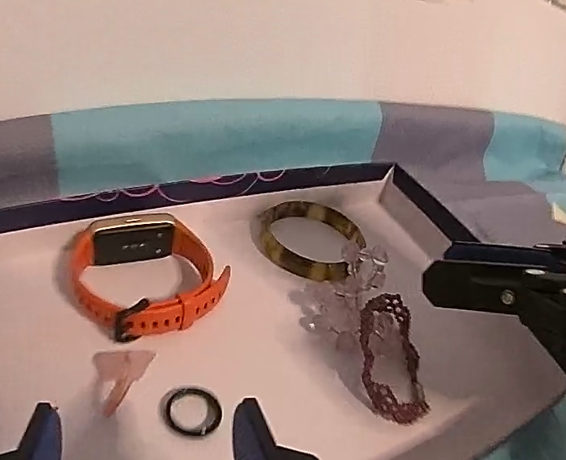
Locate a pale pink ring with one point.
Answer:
[115, 383]

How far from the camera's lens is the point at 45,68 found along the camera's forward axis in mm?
258

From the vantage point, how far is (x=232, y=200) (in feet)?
0.912

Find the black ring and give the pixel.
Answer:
[192,411]

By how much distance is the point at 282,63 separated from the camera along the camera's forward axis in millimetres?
343

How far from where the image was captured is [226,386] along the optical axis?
0.195 m

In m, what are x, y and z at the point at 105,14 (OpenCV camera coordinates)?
(-0.097, -0.131, 0.261)

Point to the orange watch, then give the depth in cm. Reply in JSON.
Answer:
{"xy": [146, 284], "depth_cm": 22.9}

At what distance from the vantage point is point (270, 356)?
0.214 m

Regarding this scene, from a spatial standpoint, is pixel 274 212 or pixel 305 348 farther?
pixel 274 212

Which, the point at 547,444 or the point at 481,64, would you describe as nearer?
the point at 547,444

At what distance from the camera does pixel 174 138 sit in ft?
1.011

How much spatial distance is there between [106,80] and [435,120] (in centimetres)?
29.1

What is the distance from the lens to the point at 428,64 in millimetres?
418

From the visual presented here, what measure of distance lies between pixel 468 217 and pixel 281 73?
17.3 centimetres

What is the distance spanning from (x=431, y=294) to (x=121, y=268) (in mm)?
146

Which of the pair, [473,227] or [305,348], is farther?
[473,227]

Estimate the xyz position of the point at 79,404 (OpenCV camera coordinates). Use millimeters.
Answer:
(-76, 67, 169)

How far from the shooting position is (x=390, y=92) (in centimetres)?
41.1

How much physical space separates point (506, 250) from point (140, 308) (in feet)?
0.541
